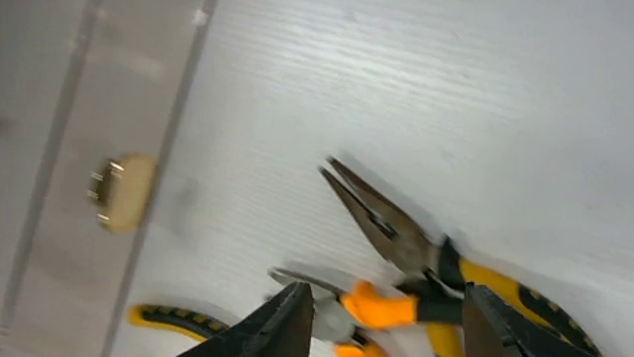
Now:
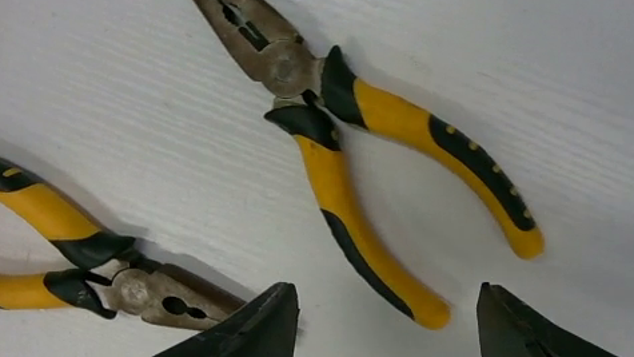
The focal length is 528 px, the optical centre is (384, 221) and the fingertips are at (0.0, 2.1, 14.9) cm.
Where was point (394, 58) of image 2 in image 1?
[491, 240]
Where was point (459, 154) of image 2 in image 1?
[543, 313]
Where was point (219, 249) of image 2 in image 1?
out of view
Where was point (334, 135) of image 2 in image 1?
[445, 300]
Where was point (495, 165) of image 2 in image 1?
[573, 321]
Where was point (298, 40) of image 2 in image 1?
[419, 232]
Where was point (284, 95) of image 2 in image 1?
[409, 271]
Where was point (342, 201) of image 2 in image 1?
[452, 350]
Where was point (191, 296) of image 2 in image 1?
out of view
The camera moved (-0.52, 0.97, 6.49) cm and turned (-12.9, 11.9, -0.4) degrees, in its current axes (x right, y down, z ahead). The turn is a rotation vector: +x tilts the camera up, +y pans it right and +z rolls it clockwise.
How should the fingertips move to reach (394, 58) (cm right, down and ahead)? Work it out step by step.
Same point in image 1: (491, 240)
Lens distortion: small
Without the rotation = (491, 240) rotated by (12.9, -11.9, 0.4) degrees = (381, 121)
Parallax in y = 121 − 58 = 63 px
Pixels from centre = 121 − 221 = -100 px
Depth = (focal length × move down − pixels from centre × move ahead) ÷ parallax = (528 × 0.97 − (-100) × 6.49) ÷ 63 = (512.16 − (-649)) ÷ 63 = 1161.16 ÷ 63 = 18.4 cm
Right of the camera = (x − centre x) × depth ÷ focal length = (394 − 384) × 18.4 ÷ 528 = 0.3 cm
Down from the camera = (y − centre y) × depth ÷ focal length = (58 − 221) × 18.4 ÷ 528 = -5.7 cm
From the fingertips = (right, down, depth) − fingertips = (0.3, -5.7, 18.4) − (0.0, 2.1, 14.9) = (0.3, -7.8, 3.5) cm
Between the fingers? no
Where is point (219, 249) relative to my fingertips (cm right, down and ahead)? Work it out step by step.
Same point in image 1: out of view, so can't triangulate
Depth ≈ 20.0 cm
Right of the camera = (x − centre x) × depth ÷ focal length = (219 − 384) × 20.0 ÷ 528 = -6.2 cm
Down from the camera = (y − centre y) × depth ÷ focal length = (249 − 221) × 20.0 ÷ 528 = 1.1 cm
From the fingertips = (right, down, depth) − fingertips = (-6.2, 1.1, 20.0) − (0.0, 2.1, 14.9) = (-6.2, -1.0, 5.1) cm
Between the fingers? no
